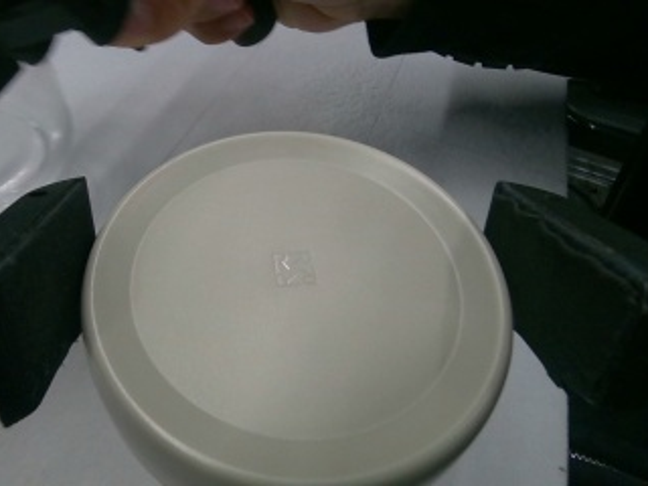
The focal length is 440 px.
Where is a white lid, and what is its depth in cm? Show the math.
Pixel: (294, 302)
Edge pixels: (84, 309), (509, 309)
Apparent size = 509 - 84 = 425 px
Physical size ≈ 7.1 cm
Distance = focal length * physical size / apparent size = 440 * 7.1 / 425 = 7.4 cm
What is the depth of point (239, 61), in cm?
28.4
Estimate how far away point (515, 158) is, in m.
0.247
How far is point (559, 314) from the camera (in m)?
0.070
